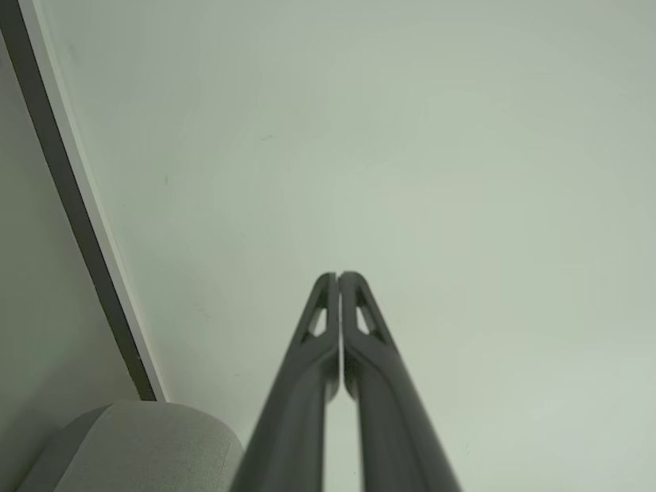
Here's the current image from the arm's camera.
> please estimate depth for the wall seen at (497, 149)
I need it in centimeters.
59.7cm.
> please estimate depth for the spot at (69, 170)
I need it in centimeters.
63.2cm.
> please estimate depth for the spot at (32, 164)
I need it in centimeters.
60.2cm.
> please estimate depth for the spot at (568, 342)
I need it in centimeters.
79.2cm.
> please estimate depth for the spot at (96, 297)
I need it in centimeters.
76.9cm.
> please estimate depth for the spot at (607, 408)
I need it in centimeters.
89.5cm.
